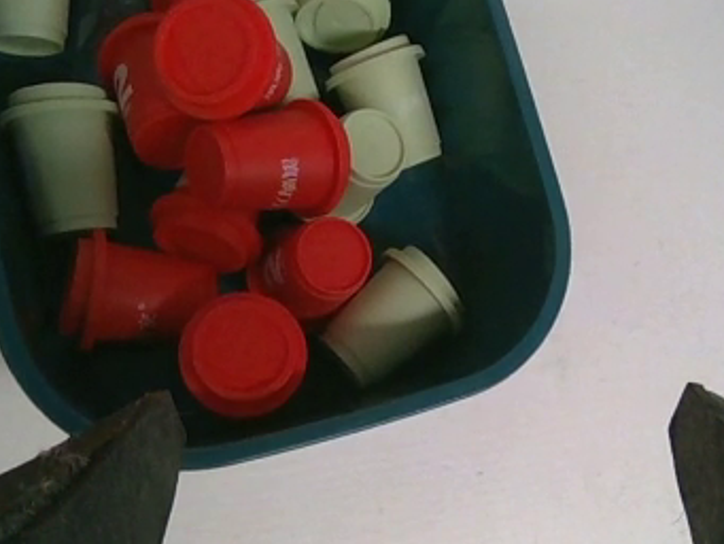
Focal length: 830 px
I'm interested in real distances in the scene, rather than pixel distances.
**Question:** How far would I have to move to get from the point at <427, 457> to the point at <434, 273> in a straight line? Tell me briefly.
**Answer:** My estimate is 2.7 inches.

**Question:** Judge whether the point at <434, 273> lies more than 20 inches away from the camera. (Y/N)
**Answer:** N.

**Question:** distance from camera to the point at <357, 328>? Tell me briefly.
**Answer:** Its depth is about 10.5 inches.

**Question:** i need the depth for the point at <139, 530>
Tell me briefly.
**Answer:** Its depth is about 5.0 inches.

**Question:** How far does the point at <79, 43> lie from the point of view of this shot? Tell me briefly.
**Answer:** Its depth is about 11.4 inches.

